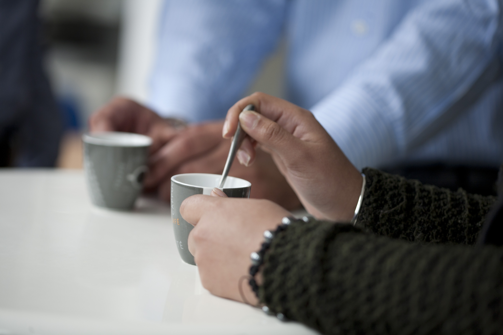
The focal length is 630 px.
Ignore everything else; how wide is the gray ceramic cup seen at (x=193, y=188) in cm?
6.3
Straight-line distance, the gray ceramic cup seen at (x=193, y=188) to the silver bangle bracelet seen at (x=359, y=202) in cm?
14.8
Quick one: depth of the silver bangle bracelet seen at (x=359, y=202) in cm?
53.5
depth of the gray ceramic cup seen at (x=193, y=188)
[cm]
48.1
